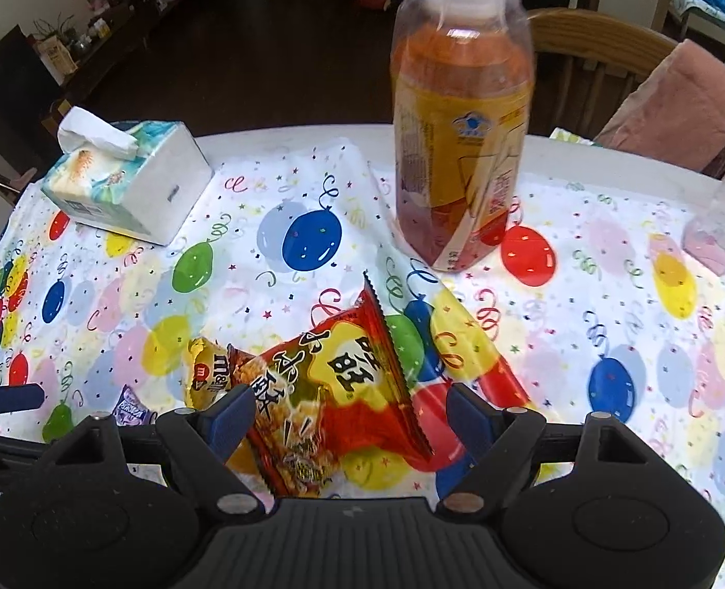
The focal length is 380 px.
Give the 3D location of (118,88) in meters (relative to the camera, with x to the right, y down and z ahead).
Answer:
(-1.584, -1.354, 1.885)

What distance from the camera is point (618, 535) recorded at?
4.1 centimetres

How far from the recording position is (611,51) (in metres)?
0.388

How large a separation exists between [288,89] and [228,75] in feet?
1.462

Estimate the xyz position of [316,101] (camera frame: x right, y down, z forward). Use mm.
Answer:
(-184, -791, 1433)

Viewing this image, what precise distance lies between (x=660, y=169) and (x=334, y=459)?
1.209 feet

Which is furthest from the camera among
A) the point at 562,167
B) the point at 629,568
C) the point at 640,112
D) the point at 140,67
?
the point at 140,67

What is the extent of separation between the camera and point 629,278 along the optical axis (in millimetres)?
233

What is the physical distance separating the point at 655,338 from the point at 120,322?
0.412 m

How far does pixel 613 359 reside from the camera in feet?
0.698

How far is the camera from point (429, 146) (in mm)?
164

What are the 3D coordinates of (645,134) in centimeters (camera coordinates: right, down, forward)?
(44.9, -25.2, 45.0)

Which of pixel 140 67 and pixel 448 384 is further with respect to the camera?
pixel 140 67

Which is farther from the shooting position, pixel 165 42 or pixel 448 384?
pixel 165 42

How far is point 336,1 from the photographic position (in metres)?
1.912

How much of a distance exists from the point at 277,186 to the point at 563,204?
23.1cm

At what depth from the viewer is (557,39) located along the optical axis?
0.402 meters

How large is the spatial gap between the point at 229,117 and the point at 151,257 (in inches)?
56.92

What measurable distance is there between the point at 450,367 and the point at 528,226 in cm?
12.3

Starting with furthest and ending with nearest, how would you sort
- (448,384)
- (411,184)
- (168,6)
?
1. (168,6)
2. (448,384)
3. (411,184)

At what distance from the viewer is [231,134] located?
0.349 meters

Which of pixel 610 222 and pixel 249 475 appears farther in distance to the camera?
pixel 610 222

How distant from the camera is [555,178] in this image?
277mm
